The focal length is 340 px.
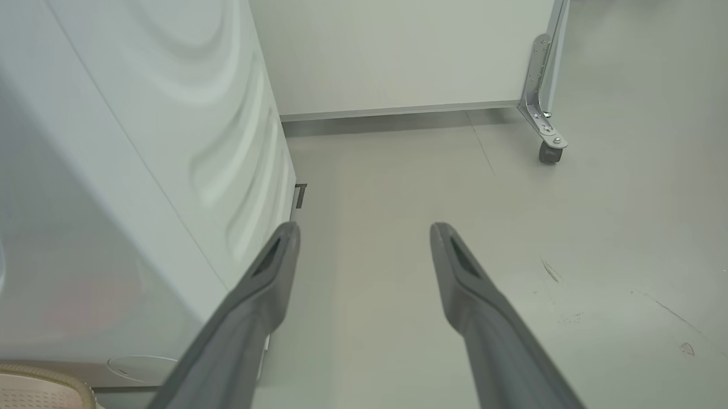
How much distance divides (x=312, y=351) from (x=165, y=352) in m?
0.209

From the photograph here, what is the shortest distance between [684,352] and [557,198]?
1.100 feet

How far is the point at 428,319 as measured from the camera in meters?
0.512

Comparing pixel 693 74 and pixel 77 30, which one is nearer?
pixel 77 30

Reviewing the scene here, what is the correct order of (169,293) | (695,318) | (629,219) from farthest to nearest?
(629,219) → (695,318) → (169,293)

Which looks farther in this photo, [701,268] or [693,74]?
[693,74]

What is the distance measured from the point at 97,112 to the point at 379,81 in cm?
67.2

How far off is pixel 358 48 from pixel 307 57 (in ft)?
0.372

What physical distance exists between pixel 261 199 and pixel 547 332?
474mm

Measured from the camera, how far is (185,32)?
0.325 m

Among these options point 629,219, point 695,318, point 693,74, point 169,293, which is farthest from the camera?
point 693,74

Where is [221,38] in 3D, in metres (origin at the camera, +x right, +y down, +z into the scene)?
(-0.178, -0.206, 0.413)

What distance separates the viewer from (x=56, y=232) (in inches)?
8.30

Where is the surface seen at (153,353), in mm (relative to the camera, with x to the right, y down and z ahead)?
(-234, 164, 341)

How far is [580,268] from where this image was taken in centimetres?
56.7

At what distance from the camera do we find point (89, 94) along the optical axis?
19.7 centimetres

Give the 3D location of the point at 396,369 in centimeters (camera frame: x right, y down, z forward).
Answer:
(4.5, 23.3, 45.7)

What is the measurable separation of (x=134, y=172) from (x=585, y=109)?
108.7cm

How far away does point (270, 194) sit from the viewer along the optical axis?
566 mm

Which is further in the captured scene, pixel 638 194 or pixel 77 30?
pixel 638 194

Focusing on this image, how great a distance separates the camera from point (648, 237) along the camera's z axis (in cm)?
60.5

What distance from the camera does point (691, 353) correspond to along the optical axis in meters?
0.445

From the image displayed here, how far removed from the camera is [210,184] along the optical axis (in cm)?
35.0
